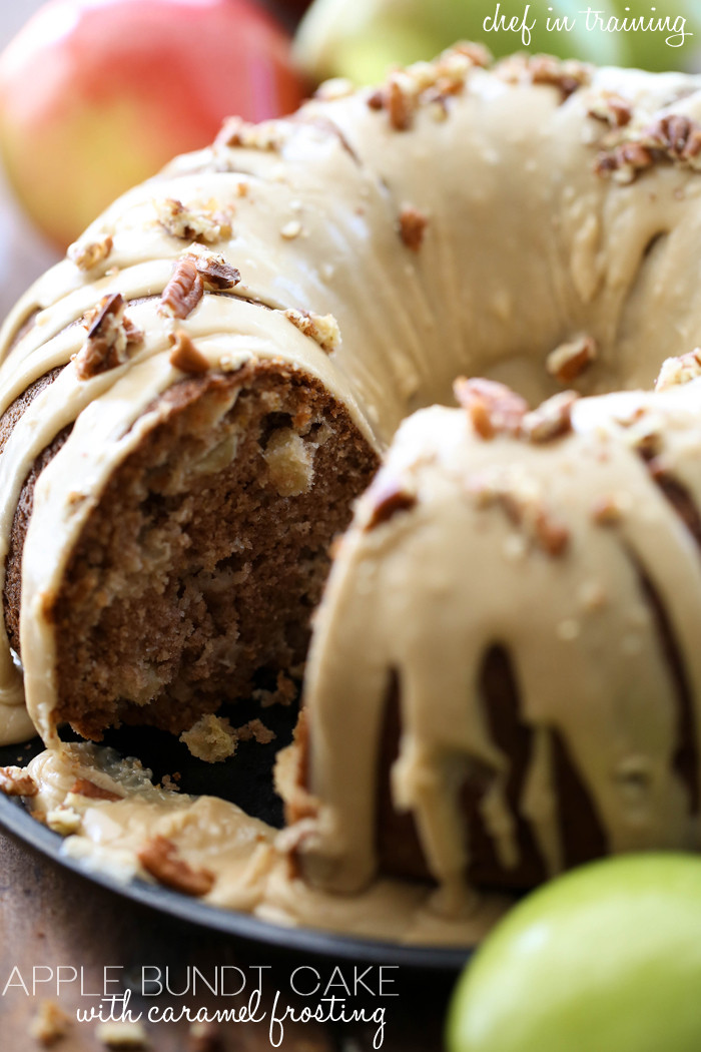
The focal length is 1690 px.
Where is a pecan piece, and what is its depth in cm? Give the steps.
Location: (106, 338)
Endpoints: (88, 379), (122, 297)
Size in pixels = √((122 - 88)² + (379 - 297)²) = 89 px
Real size ≈ 1.7 cm
Distance from the camera = focal length · real size / size in pixels = 1690 · 1.7 / 89 = 32.3 cm
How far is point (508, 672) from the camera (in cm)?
27.8
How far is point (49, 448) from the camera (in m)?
0.33
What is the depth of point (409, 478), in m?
0.28
